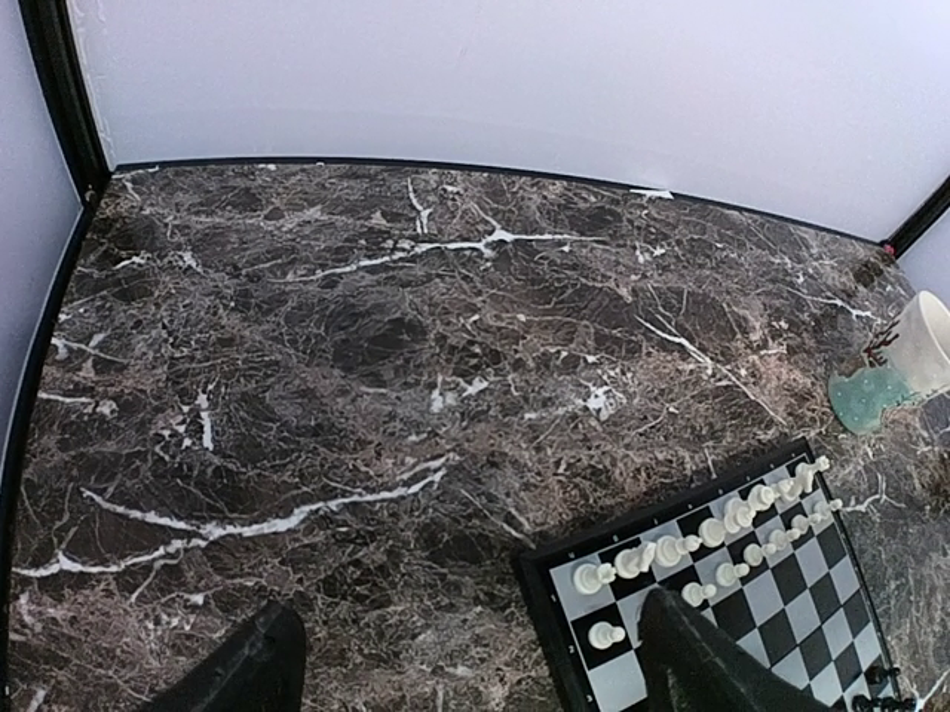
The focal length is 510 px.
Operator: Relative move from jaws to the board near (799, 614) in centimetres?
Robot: 23.9 centimeters to the right, 19.4 centimeters down and 11.8 centimeters forward in the gripper frame.
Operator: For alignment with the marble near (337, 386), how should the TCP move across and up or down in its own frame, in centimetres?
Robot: To line the gripper up with the marble near (337, 386) in its own frame, it should move 8.3 centimeters to the left and 5.9 centimeters down.
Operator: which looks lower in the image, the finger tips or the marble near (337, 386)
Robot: In the image, the finger tips appear lower than the marble near (337, 386).
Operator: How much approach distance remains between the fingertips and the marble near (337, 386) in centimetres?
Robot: The marble near (337, 386) is 22.2 centimeters ahead.
